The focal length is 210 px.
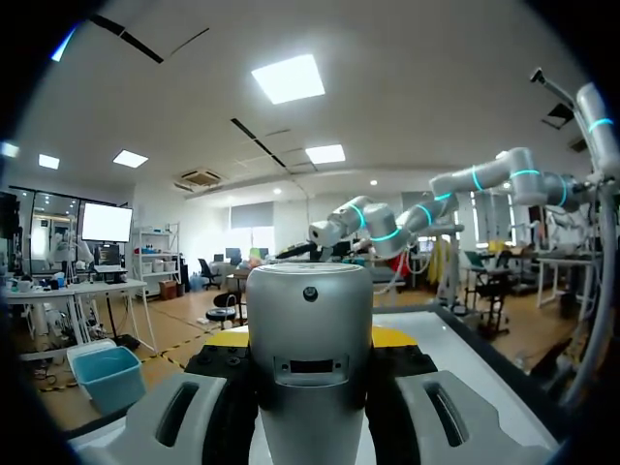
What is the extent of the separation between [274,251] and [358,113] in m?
3.98

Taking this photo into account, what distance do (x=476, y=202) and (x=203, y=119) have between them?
5.87m

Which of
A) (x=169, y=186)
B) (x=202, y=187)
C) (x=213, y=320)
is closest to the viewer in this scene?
(x=213, y=320)

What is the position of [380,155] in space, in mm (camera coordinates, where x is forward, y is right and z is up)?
(3309, 1165, 1495)

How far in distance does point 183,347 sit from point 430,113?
13.078ft

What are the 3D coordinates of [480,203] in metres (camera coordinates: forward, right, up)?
(3.819, 4.099, 0.882)

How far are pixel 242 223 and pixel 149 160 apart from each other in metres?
3.26

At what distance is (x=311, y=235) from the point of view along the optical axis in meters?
0.62

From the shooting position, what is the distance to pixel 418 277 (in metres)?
4.30

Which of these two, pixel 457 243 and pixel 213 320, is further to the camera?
pixel 457 243

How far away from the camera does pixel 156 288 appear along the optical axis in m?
3.49

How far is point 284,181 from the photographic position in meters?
4.30

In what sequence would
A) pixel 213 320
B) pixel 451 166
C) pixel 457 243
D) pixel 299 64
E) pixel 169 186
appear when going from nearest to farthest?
pixel 299 64, pixel 213 320, pixel 457 243, pixel 451 166, pixel 169 186

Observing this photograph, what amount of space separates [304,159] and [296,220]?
200.5 centimetres

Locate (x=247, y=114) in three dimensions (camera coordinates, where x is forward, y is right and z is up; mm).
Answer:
(2041, -806, 1498)

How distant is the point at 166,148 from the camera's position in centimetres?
234.3

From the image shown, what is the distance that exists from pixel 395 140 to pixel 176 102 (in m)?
3.06

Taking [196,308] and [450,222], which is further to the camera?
[196,308]

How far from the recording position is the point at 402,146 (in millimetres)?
2915

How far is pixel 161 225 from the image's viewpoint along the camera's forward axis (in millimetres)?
3959

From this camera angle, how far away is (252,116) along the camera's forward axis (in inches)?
82.67

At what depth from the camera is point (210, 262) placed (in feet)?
18.10

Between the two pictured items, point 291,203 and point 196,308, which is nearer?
point 196,308
